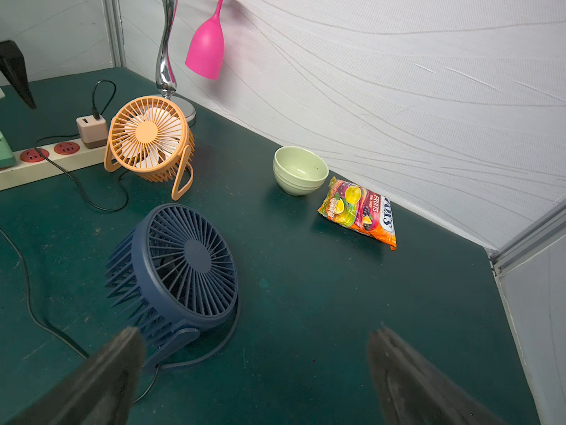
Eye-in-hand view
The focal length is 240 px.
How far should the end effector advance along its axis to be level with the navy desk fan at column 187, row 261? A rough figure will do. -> 13 cm
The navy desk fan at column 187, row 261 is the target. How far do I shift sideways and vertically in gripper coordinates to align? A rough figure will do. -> 7 cm to the left, 6 cm down
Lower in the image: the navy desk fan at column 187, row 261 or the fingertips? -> the fingertips
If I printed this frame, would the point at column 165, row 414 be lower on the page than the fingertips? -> yes
